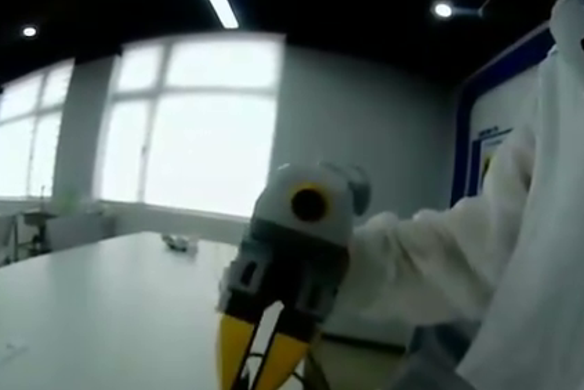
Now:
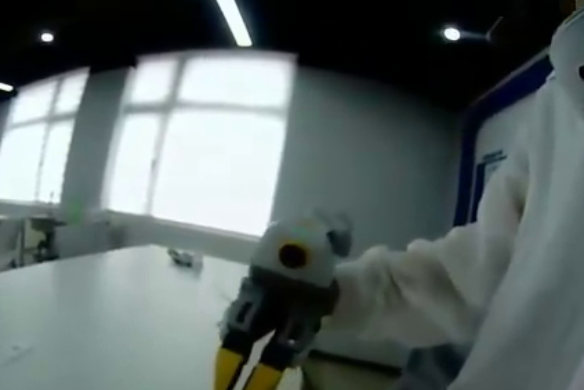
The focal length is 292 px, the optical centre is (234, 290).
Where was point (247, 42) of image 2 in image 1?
[234, 24]
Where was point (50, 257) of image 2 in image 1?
[44, 251]
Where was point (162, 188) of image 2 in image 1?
[153, 175]
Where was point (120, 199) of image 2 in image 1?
[112, 188]
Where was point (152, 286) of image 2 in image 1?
[147, 274]
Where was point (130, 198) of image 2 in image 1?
[122, 186]
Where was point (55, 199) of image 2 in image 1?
[47, 193]
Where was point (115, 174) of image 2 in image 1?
[106, 164]
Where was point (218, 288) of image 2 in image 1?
[214, 271]
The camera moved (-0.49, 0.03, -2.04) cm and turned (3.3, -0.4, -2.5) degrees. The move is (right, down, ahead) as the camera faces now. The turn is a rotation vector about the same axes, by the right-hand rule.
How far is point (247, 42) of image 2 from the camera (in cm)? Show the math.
In image 1: (234, 24)
Lens distortion: too large to triangulate
Depth by eye ≈ 171.4 cm
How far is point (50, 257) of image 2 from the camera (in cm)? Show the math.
In image 1: (44, 251)
Lens distortion: too large to triangulate
Depth by eye ≈ 261.1 cm
